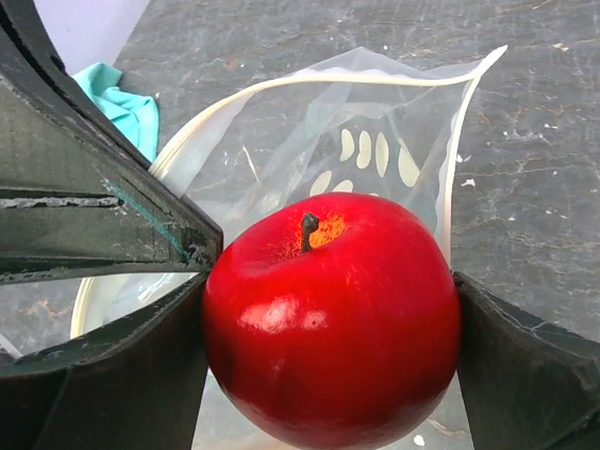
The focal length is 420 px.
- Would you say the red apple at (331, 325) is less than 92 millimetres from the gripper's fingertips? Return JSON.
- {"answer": true}
